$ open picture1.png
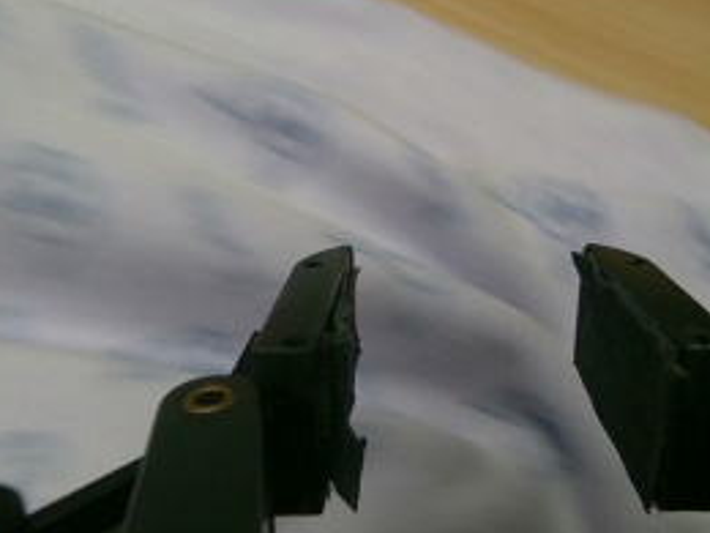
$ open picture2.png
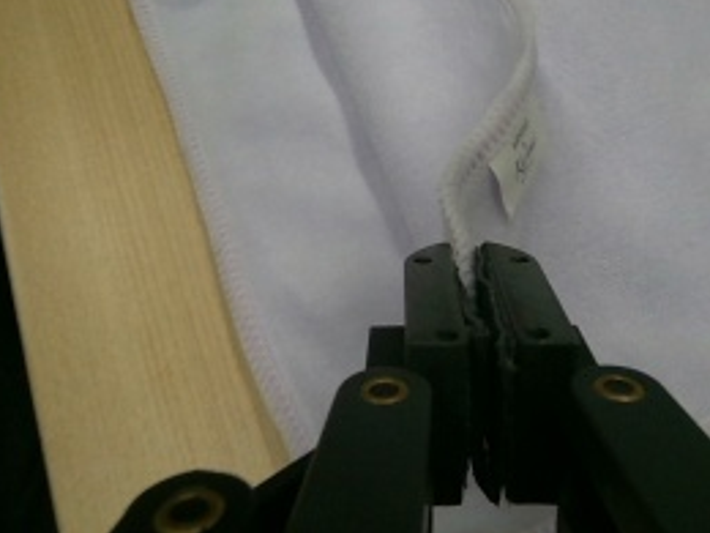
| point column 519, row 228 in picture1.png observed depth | 17.0 cm |
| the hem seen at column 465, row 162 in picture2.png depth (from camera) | 13.9 cm |
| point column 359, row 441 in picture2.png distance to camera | 6.5 cm |
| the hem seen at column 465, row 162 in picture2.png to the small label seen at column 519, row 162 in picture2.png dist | 3.6 cm |
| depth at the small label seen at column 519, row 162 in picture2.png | 16.7 cm |
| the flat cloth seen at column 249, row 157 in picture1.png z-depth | 17.9 cm |
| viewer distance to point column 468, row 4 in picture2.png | 19.9 cm |
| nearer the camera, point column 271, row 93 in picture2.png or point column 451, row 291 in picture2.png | point column 451, row 291 in picture2.png |
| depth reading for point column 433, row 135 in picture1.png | 18.6 cm |
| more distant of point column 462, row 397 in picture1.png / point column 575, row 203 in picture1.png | point column 575, row 203 in picture1.png |
